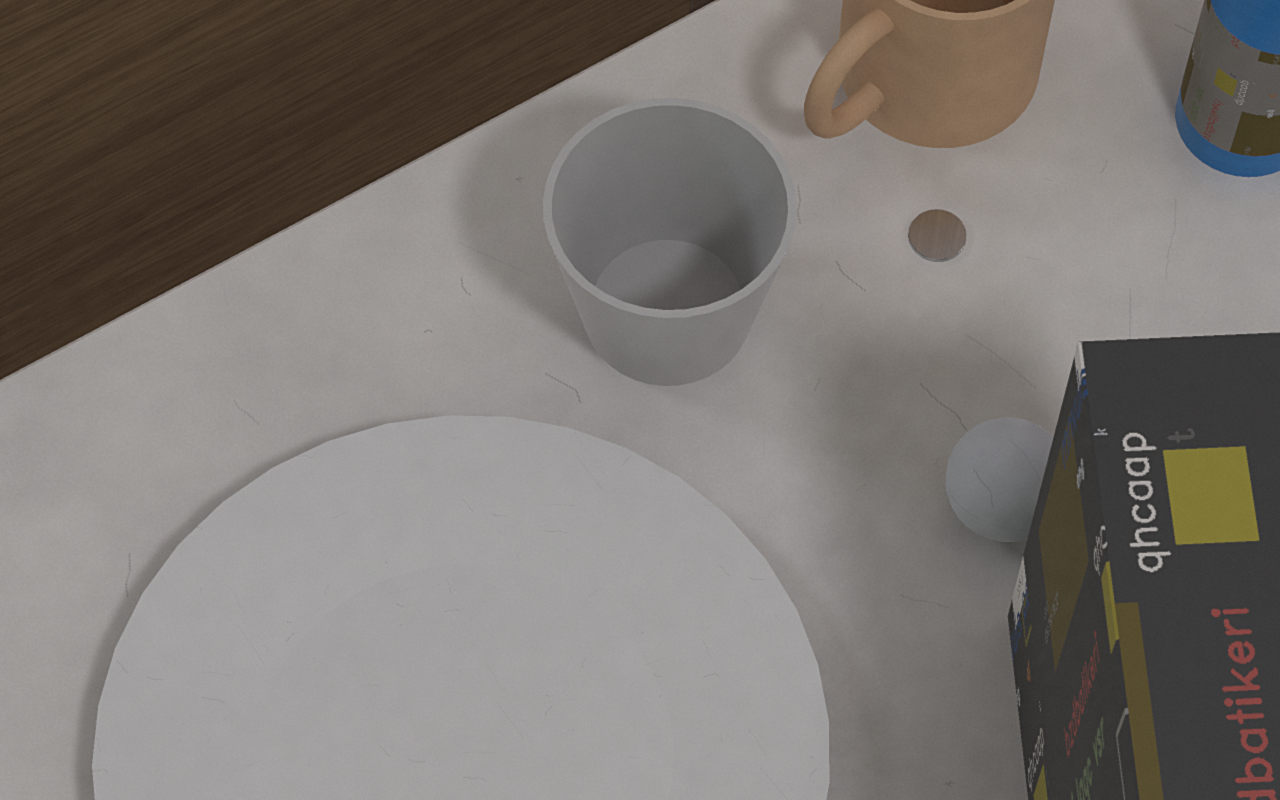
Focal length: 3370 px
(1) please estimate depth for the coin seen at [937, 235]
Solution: 122.3 cm
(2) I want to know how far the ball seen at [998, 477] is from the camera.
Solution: 113.6 cm
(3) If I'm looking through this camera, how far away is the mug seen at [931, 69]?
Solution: 119.5 cm
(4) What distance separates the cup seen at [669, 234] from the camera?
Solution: 121.7 cm
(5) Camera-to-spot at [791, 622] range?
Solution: 114.0 cm
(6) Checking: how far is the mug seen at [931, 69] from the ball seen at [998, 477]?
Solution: 15.6 cm
